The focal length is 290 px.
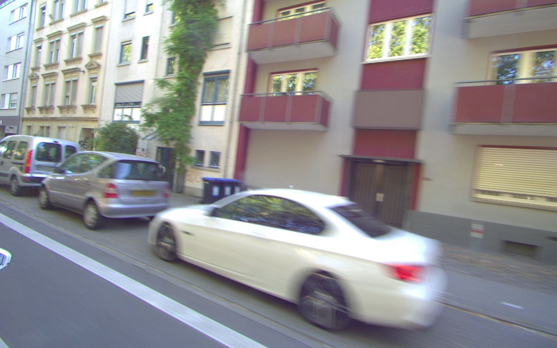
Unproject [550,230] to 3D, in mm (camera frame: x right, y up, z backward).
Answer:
(7177, -1241, -7578)

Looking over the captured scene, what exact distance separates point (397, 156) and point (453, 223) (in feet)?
8.74

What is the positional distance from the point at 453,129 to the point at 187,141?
11173mm

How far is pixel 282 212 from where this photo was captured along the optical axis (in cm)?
371

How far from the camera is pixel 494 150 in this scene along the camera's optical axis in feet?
27.5

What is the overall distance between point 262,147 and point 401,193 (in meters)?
5.95

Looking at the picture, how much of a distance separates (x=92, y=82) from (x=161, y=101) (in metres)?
10.9

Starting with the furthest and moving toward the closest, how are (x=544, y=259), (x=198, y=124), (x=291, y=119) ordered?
(x=198, y=124)
(x=291, y=119)
(x=544, y=259)

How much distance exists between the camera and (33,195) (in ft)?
29.8

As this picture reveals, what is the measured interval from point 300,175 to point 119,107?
13.2m

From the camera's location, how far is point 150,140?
48.4 feet

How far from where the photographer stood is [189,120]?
14316mm

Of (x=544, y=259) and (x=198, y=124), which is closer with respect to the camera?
(x=544, y=259)

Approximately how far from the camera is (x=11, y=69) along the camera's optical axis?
27.8 meters

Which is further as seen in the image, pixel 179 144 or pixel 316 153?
pixel 179 144

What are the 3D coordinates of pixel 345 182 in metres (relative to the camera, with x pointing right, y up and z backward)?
(2.42, -0.01, -10.54)

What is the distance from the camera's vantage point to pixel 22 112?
2583 centimetres

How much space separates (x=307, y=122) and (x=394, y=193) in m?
3.86

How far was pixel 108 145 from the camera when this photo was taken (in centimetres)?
1383

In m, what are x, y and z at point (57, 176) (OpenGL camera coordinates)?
(-5.35, 0.12, -6.89)

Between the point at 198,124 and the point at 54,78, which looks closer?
the point at 198,124

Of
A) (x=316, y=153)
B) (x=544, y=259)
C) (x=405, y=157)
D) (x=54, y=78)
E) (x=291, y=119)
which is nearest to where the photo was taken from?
(x=544, y=259)

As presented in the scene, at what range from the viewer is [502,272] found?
20.9 feet
